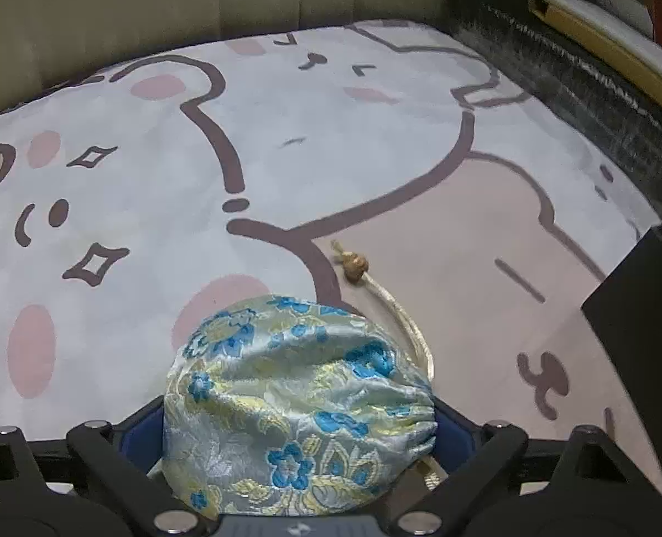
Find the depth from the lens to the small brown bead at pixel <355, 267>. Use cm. 19.7 centimeters
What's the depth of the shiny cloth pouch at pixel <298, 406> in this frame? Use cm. 11.6 centimeters
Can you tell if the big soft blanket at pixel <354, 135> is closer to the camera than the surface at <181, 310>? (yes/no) no
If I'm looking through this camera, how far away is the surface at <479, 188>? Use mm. 261 millimeters
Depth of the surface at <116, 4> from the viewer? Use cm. 28.8 centimeters
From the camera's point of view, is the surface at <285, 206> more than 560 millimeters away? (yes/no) no
